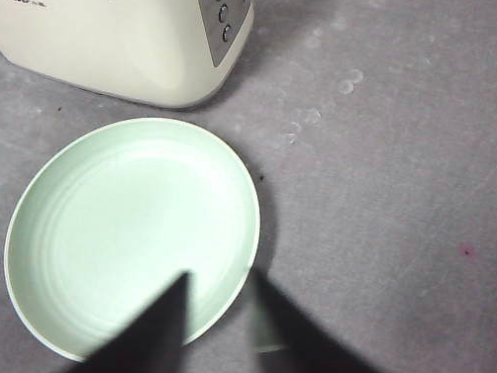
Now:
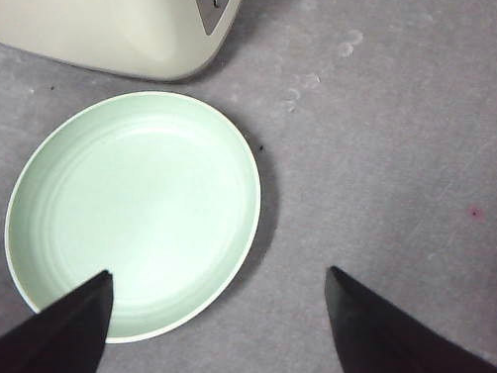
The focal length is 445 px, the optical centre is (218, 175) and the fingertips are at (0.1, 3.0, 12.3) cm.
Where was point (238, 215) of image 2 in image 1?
[236, 242]
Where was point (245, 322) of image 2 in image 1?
[238, 351]
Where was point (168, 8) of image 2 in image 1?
[179, 40]
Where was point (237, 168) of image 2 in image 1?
[237, 196]
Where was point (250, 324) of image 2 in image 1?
[244, 353]
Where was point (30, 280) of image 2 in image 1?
[26, 299]
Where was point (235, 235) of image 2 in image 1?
[233, 263]
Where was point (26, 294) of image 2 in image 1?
[22, 313]
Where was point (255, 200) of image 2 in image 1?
[254, 229]
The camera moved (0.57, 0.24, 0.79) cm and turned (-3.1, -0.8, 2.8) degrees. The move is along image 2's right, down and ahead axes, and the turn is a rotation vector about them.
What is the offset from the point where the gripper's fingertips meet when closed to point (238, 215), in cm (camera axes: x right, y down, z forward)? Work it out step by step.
In image 1: (236, 242)
Lens distortion: small
With the camera's turn undone = (236, 242) rotated by (3.1, 0.8, -2.8) degrees = (245, 216)
Parallax in x = 245 - 238 = 7 px, too small to triangulate
Depth ≈ 33.3 cm
Right of the camera = (x - centre x) × depth / focal length = (238 - 218) × 33.3 / 445 = 1.5 cm
Down from the camera = (y - centre y) × depth / focal length = (215 - 175) × 33.3 / 445 = 3.0 cm
From the fingertips = (right, down, depth) - fingertips = (1.5, 3.0, 33.3) - (0.1, 3.0, 12.3) = (1.4, 0.0, 21.0) cm
Between the fingers? no
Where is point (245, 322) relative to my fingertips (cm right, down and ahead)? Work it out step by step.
In image 1: (238, 351)
Lens distortion: small
With the camera's turn undone = (238, 351) rotated by (3.1, 0.8, -2.8) degrees = (252, 323)
Parallax in x = 252 - 245 = 7 px, too small to triangulate
Depth ≈ 30.9 cm
Right of the camera = (x - centre x) × depth / focal length = (245 - 218) × 30.9 / 445 = 1.9 cm
Down from the camera = (y - centre y) × depth / focal length = (322 - 175) × 30.9 / 445 = 10.2 cm
From the fingertips = (right, down, depth) - fingertips = (1.9, 10.2, 30.9) - (0.1, 3.0, 12.3) = (1.8, 7.2, 18.6) cm
Between the fingers? no
